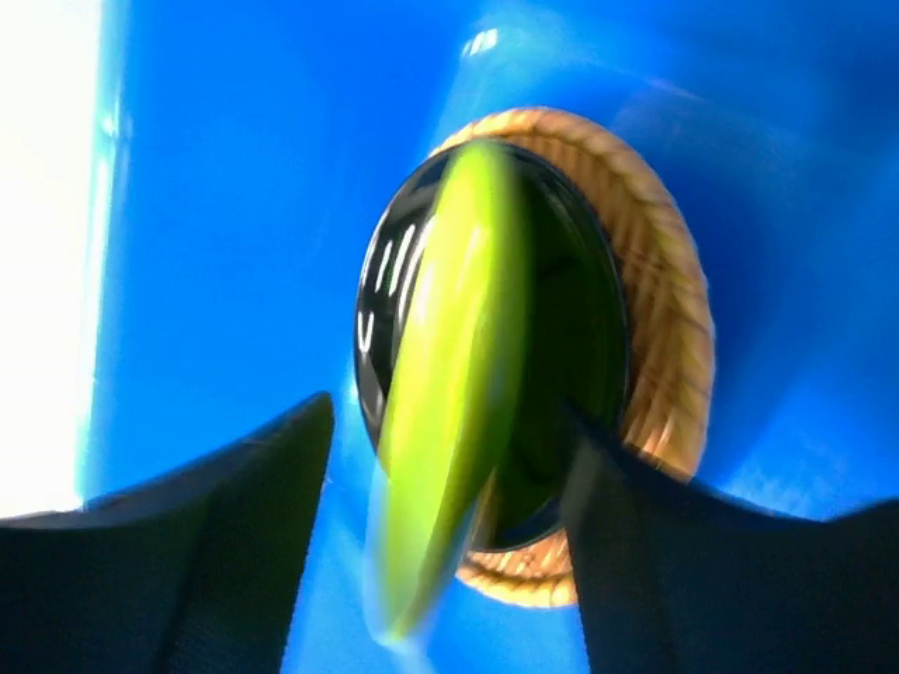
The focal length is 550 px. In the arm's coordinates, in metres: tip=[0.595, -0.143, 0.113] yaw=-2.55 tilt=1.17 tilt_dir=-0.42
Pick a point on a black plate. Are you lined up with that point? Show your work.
Black plate: pixel (569, 351)
Spot straight below the gripper: (440, 403)
Gap right in the picture ~ 0.024 m
Gap up in the picture ~ 0.014 m
Picture right, in the arm's axes = (cos(yaw), sin(yaw)) = (cos(-2.55), sin(-2.55)) = (-0.830, -0.558)
Picture up, in the arm's axes = (-sin(yaw), cos(yaw)) = (0.558, -0.830)
Move = gap right * picture right + gap up * picture up = 0.024 * (-0.830, -0.558) + 0.014 * (0.558, -0.830) = (-0.012, -0.025) m
Target = tip + move = (0.595, -0.143) + (-0.012, -0.025) = (0.583, -0.168) m
Distance to move = sqrt((-0.012)**2 + (-0.025)**2) = 0.028 m
Lined up (within 0.02 m)? 0.028 >= 0.02, so no
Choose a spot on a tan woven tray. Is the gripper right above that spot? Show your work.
Tan woven tray: pixel (677, 337)
Spot straight below the gripper: (440, 403)
Gap right in the picture ~ 0.042 m
Gap up in the picture ~ 0.018 m
Picture right, in the arm's axes = (cos(yaw), sin(yaw)) = (cos(-2.55), sin(-2.55)) = (-0.830, -0.558)
Picture up, in the arm's axes = (-sin(yaw), cos(yaw)) = (0.558, -0.830)
Move = gap right * picture right + gap up * picture up = 0.042 * (-0.830, -0.558) + 0.018 * (0.558, -0.830) = (-0.025, -0.038) m
Target = tip + move = (0.595, -0.143) + (-0.025, -0.038) = (0.570, -0.181) m
Distance to move = sqrt((-0.025)**2 + (-0.038)**2) = 0.045 m
Lined up (within 0.02 m)? 0.045 >= 0.02, so no
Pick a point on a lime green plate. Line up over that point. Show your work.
Lime green plate: pixel (450, 379)
Spot straight below the gripper: (440, 403)
Gap right in the picture ~ 0.020 m
Gap up in the picture ~ 0.008 m
Picture right, in the arm's axes = (cos(yaw), sin(yaw)) = (cos(-2.55), sin(-2.55)) = (-0.830, -0.558)
Picture up, in the arm's axes = (-sin(yaw), cos(yaw)) = (0.558, -0.830)
Move = gap right * picture right + gap up * picture up = 0.020 * (-0.830, -0.558) + 0.008 * (0.558, -0.830) = (-0.012, -0.018) m
Target = tip + move = (0.595, -0.143) + (-0.012, -0.018) = (0.583, -0.161) m
Distance to move = sqrt((-0.012)**2 + (-0.018)**2) = 0.022 m
Lined up already (within 0.02 m)? 0.022 >= 0.02, so no
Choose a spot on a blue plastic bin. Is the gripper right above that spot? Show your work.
Blue plastic bin: pixel (211, 211)
Spot straight below the gripper: (440, 403)
Gap right in the picture ~ -0.136 m
Gap up in the picture ~ 0.075 m
Picture right, in the arm's axes = (cos(yaw), sin(yaw)) = (cos(-2.55), sin(-2.55)) = (-0.830, -0.558)
Picture up, in the arm's axes = (-sin(yaw), cos(yaw)) = (0.558, -0.830)
Move = gap right * picture right + gap up * picture up = -0.136 * (-0.830, -0.558) + 0.075 * (0.558, -0.830) = (0.155, 0.014) m
Target = tip + move = (0.595, -0.143) + (0.155, 0.014) = (0.750, -0.129) m
Distance to move = sqrt(0.155**2 + 0.014**2) = 0.156 m
Lined up (within 0.02 m)? 0.156 >= 0.02, so no
